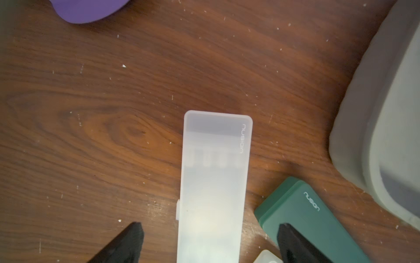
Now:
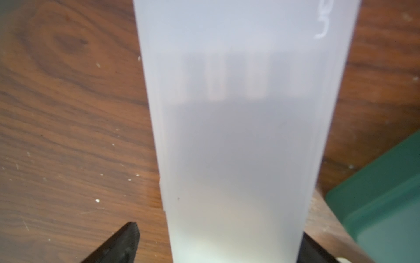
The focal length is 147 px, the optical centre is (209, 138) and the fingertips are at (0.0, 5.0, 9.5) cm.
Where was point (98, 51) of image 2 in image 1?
[150, 137]
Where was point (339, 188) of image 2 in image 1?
[258, 208]
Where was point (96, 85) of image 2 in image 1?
[143, 151]
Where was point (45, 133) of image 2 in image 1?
[98, 174]
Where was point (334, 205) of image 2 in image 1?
[257, 215]
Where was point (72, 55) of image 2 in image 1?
[134, 136]
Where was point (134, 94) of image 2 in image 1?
[164, 157]
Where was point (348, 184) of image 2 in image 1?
[262, 205]
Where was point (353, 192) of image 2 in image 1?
[263, 208]
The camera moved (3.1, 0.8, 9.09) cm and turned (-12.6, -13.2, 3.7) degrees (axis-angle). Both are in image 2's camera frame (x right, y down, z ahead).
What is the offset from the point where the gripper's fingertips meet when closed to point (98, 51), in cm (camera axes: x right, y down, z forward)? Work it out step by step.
Match in image 1: (150, 137)
Lens distortion: small
Corrected for the turn = (150, 137) rotated by (12.6, 13.2, -3.7) degrees = (185, 108)
Parallax in x = 185 − 98 = 87 px
Pixels from centre = 185 − 209 = -24 px
Depth = (focal length × move right − pixels from centre × move ahead) / parallax = (147 × 3.1 − (-24) × 9.09) / 87 = (455.7 − (-218.16)) / 87 = 673.86 / 87 = 7.7 cm
Right of the camera ≈ -5.9 cm
Down from the camera ≈ -4.3 cm
Offset = (right, down, depth) − fingertips = (-5.9, -4.3, 7.7) − (0.0, 5.0, 9.5) = (-5.9, -9.3, -1.8) cm
Between the fingers? no
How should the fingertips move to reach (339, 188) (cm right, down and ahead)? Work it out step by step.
Match in image 1: (258, 208)
Lens distortion: small
Corrected for the turn = (258, 208) rotated by (12.6, 13.2, -3.7) degrees = (298, 172)
Parallax in x = 298 − 339 = -41 px
Pixels from centre = 298 − 209 = 89 px
Depth = (focal length × move right − pixels from centre × move ahead) / parallax = (147 × 3.1 − 89 × 9.09) / (-41) = (455.7 − 809.01) / (-41) = -353.31 / (-41) = 8.6 cm
Right of the camera ≈ 7.6 cm
Down from the camera ≈ 2.7 cm
Offset = (right, down, depth) − fingertips = (7.6, 2.7, 8.6) − (0.0, 5.0, 9.5) = (7.6, -2.3, -0.9) cm
Between the fingers? no
